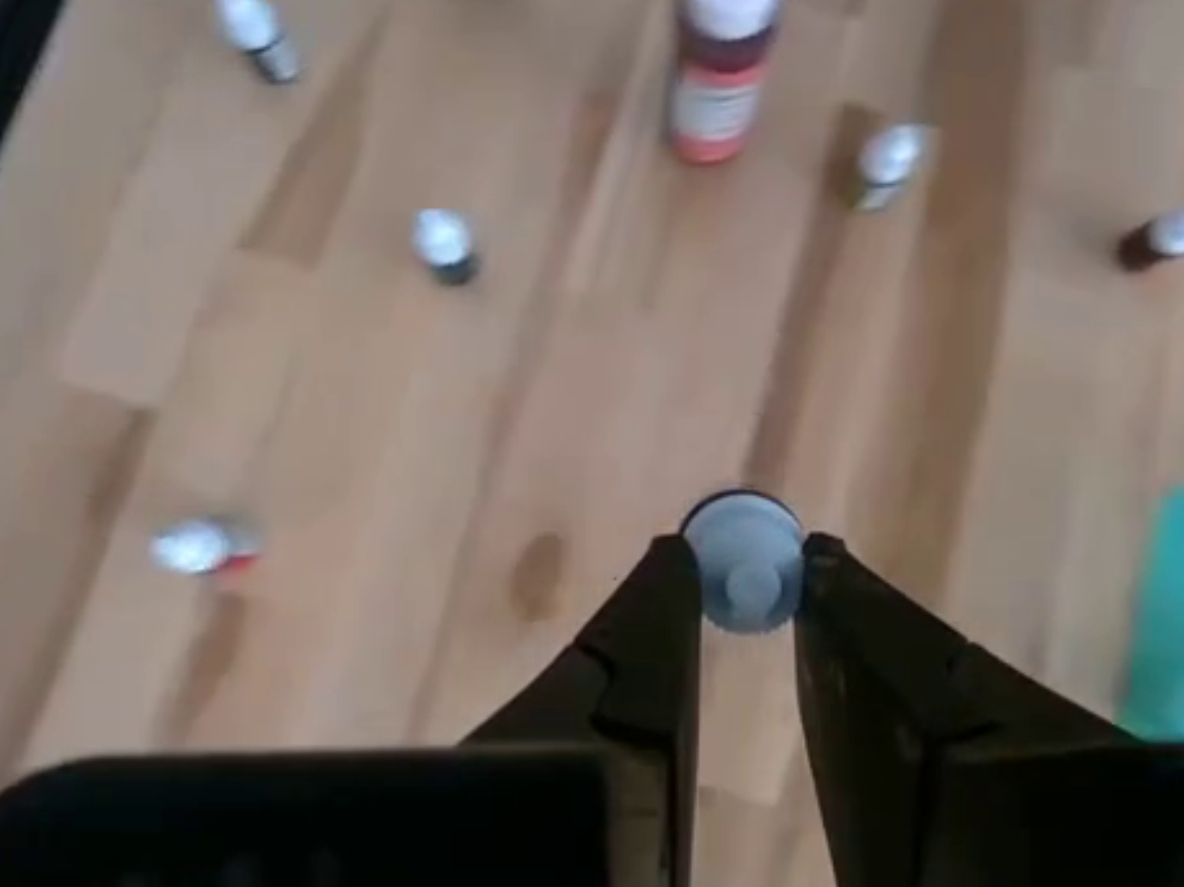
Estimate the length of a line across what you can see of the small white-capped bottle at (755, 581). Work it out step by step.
True size ~ 1.8 cm
Endpoints: (729, 492), (770, 630)
Size in pixels = sqrt((770 - 729)**2 + (630 - 492)**2) = 144 px
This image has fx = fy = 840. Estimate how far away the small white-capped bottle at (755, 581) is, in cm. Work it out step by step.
Depth = focal length * true size / size in pixels = 840 * 1.8 / 144 = 10.5 cm
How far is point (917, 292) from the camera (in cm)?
34.1
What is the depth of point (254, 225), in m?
0.331
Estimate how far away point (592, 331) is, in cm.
33.2
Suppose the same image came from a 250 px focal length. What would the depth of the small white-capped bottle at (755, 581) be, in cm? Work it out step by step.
Depth = focal length * true size / size in pixels = 250 * 1.8 / 144 = 3.1 cm
